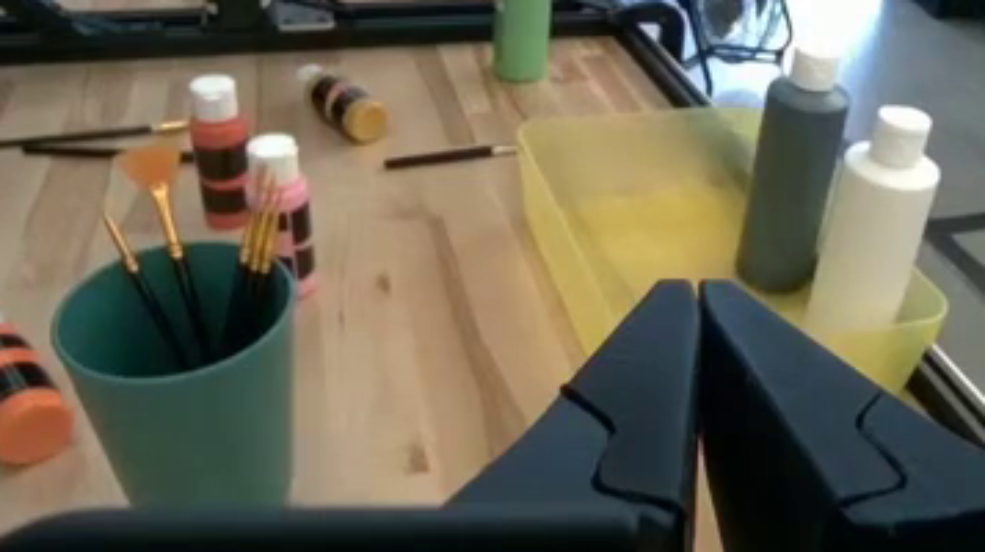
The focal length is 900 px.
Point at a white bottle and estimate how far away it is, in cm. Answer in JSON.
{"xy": [889, 180], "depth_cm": 45.0}
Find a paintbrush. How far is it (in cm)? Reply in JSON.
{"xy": [128, 260], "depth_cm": 36.3}
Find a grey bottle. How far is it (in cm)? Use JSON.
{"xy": [804, 100], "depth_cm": 51.8}
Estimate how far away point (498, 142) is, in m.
0.724
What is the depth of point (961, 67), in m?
3.127
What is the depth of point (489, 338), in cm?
52.5
